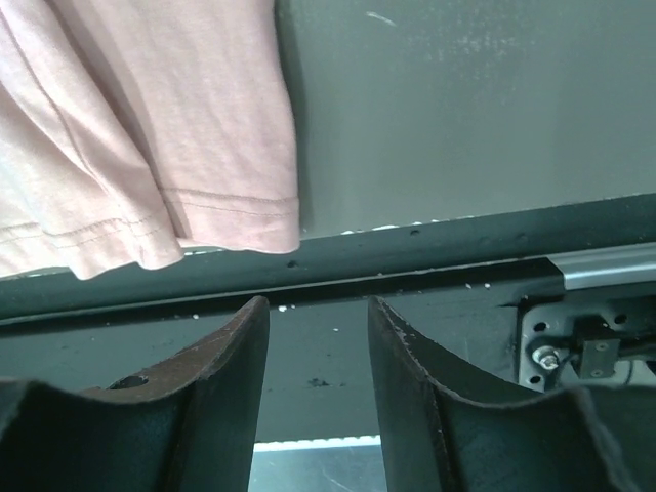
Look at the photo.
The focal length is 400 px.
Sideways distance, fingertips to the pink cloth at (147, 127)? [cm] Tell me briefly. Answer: 7.5 centimeters to the left, roughly.
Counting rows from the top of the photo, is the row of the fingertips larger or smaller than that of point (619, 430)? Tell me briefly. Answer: The row number is smaller for the fingertips.
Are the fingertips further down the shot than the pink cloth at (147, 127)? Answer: Yes.
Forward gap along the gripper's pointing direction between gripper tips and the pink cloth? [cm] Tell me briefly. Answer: About 7.3 centimeters, forward only.
